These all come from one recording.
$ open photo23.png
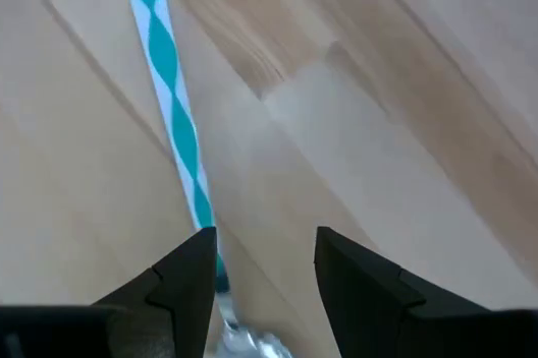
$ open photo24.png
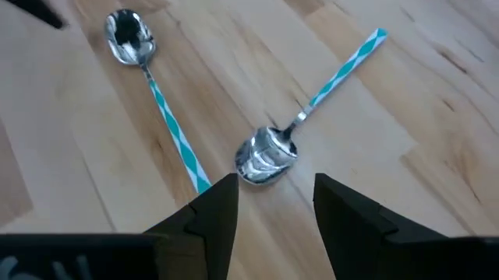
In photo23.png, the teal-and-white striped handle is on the left.
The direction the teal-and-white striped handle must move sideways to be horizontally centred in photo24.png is left.
